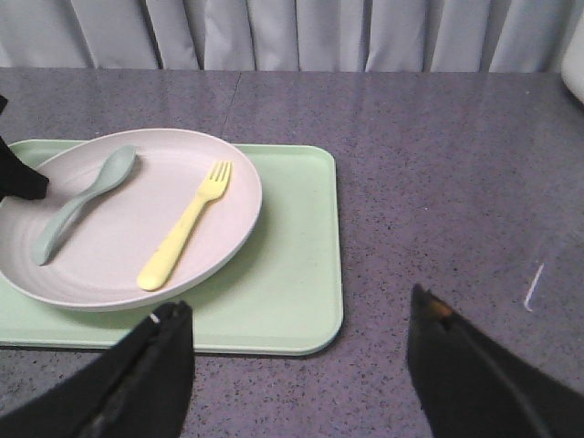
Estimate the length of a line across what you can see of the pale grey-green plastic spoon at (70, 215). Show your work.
Physical size ≈ 15.2 cm
Edges: (32, 257), (135, 147)
Apparent size = sqrt((135 - 32)^2 + (257 - 147)^2) = 151 px
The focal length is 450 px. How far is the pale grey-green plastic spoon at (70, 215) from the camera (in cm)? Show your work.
Depth = focal length * physical size / apparent size = 450 * 15.2 / 151 = 45.3 cm
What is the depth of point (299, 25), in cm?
65.4
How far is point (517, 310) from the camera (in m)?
0.347
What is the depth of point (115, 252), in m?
0.396
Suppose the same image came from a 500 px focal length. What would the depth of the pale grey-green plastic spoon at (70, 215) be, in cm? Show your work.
Depth = focal length * physical size / apparent size = 500 * 15.2 / 151 = 50.3 cm
